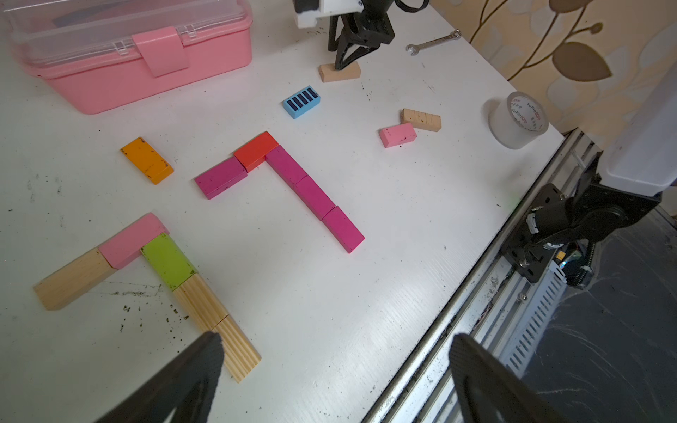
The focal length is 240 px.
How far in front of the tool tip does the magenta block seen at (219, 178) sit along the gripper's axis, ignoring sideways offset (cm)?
23.4 cm
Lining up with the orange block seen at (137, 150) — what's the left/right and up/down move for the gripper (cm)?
25.4 cm left, 1.6 cm up
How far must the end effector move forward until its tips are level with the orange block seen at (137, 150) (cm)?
23.8 cm
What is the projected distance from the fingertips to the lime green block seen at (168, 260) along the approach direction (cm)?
15.3 cm
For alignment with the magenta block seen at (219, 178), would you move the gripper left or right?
left
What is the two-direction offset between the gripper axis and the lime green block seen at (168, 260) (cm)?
19.3 cm left, 8.0 cm down
